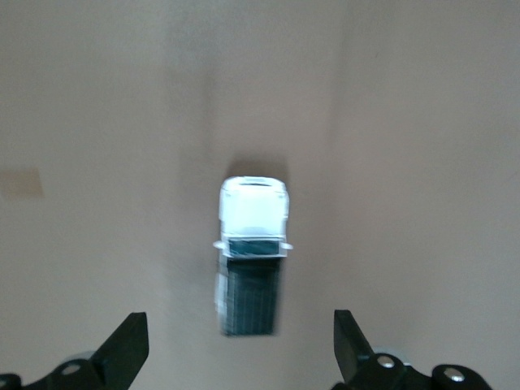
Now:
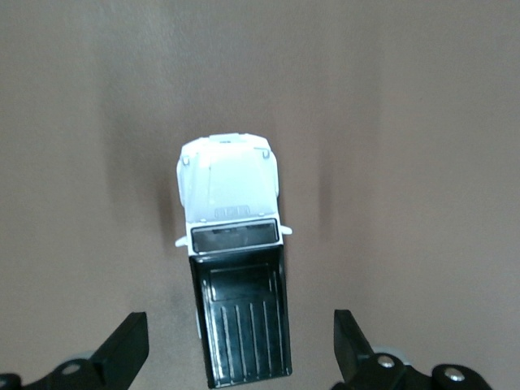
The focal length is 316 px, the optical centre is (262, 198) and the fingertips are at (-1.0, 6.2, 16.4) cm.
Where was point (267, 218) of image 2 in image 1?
[275, 237]
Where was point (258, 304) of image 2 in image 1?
[263, 290]
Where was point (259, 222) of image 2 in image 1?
[270, 239]
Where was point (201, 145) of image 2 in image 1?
[240, 183]
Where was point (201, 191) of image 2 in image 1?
[236, 214]
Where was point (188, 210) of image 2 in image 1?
[226, 224]
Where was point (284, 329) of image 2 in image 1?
[275, 307]
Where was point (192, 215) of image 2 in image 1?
[228, 229]
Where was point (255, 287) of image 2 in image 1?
[262, 280]
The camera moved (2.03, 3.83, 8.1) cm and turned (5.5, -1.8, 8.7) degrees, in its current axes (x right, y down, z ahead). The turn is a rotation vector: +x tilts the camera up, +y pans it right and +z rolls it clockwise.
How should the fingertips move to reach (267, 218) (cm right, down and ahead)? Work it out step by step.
Same point in image 1: (275, 237)
Lens distortion: small
With the camera's turn undone = (275, 237) rotated by (-5.5, 1.8, -8.7) degrees = (293, 265)
Shift in y = 265 - 218 = 47 px
Pixels from centre = 265 - 198 = 67 px
Depth = (focal length · move down - pixels from centre · move ahead) / shift = (316 · 3.83 - 67 · 8.1) / 47 = (1210.28 - 542.7) / 47 = 667.58 / 47 = 14.2 cm
Right of the camera = (x - centre x) · depth / focal length = (267 - 262) · 14.2 / 316 = 0.2 cm
Down from the camera = (y - centre y) · depth / focal length = (218 - 198) · 14.2 / 316 = 0.9 cm
From the fingertips = (right, down, depth) - fingertips = (0.2, 0.9, 14.2) - (-1.0, 6.2, 16.4) = (1.2, -5.3, -2.2) cm
Between the fingers? no
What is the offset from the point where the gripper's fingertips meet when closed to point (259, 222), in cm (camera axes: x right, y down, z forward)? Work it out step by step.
Same point in image 1: (270, 239)
Lens distortion: small
With the camera's turn undone = (270, 239) rotated by (-5.5, 1.8, -8.7) degrees = (289, 268)
Shift in y = 268 - 222 = 46 px
Pixels from centre = 268 - 198 = 70 px
Depth = (focal length · move down - pixels from centre · move ahead) / shift = (316 · 3.83 - 70 · 8.1) / 46 = (1210.28 - 567) / 46 = 643.28 / 46 = 14.0 cm
Right of the camera = (x - centre x) · depth / focal length = (259 - 262) · 14.0 / 316 = -0.1 cm
Down from the camera = (y - centre y) · depth / focal length = (222 - 198) · 14.0 / 316 = 1.1 cm
From the fingertips = (right, down, depth) - fingertips = (-0.1, 1.1, 14.0) - (-1.0, 6.2, 16.4) = (0.9, -5.1, -2.4) cm
Between the fingers? no
